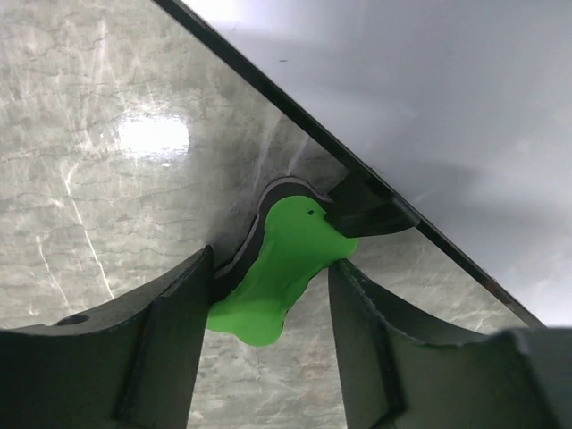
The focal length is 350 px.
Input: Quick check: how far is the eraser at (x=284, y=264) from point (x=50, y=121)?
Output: roughly 9.8 centimeters
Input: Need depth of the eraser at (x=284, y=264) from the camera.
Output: The camera is 13.0 centimeters from the eraser at (x=284, y=264).
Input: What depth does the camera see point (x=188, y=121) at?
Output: It's roughly 12.4 centimeters from the lens.
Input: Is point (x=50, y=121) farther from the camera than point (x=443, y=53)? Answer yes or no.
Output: Yes.
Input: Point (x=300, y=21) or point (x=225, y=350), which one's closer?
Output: Point (x=300, y=21), it seems.
